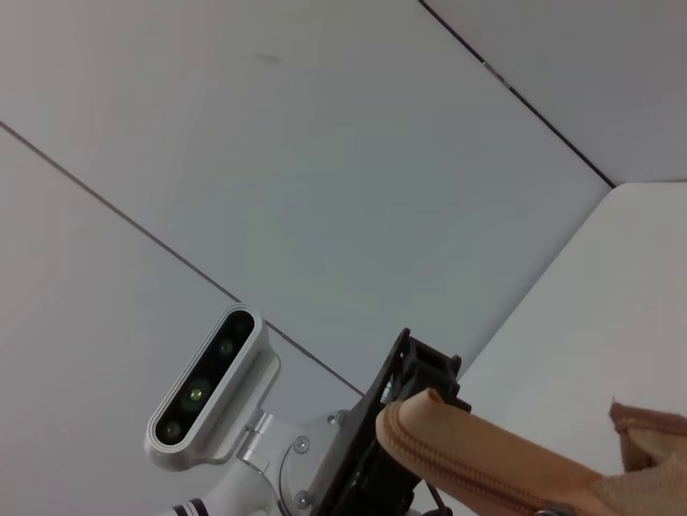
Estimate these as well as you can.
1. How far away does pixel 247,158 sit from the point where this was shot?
726 millimetres
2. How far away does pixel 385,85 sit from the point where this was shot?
747 millimetres
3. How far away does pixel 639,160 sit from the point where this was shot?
722 millimetres
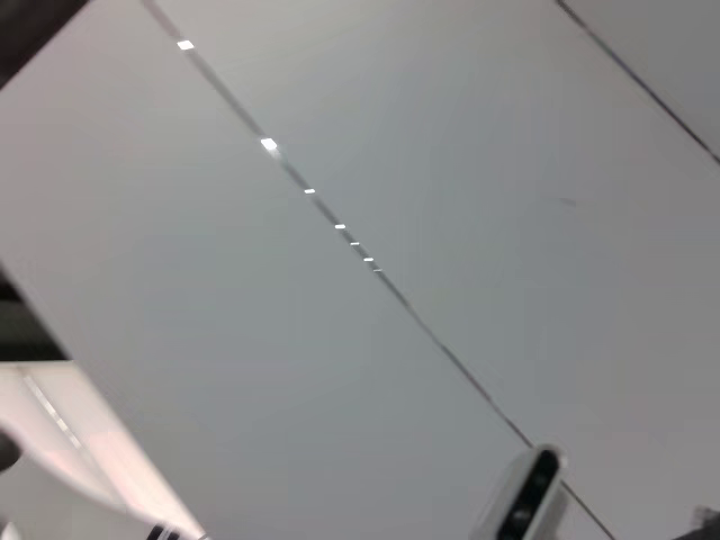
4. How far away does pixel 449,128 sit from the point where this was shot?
876 millimetres
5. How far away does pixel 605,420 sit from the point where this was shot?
817 millimetres
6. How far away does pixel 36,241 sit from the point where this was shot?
944 millimetres
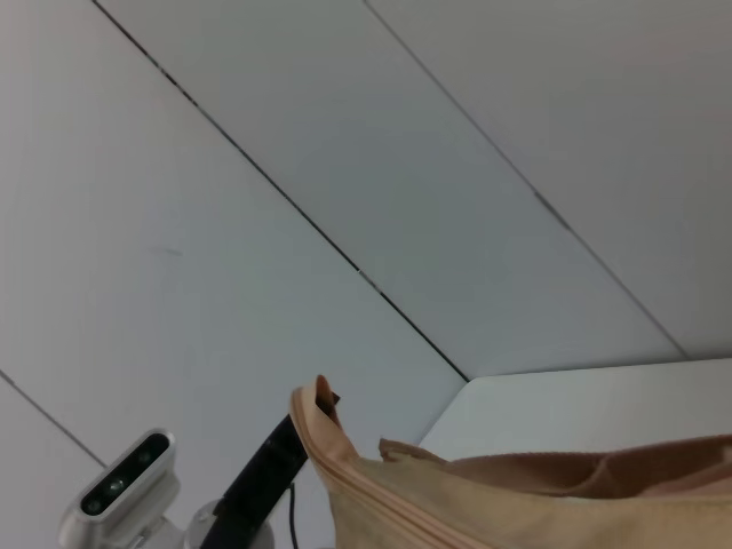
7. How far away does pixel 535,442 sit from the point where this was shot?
721 millimetres
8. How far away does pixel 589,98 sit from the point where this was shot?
507 millimetres
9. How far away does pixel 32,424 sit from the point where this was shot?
793 millimetres
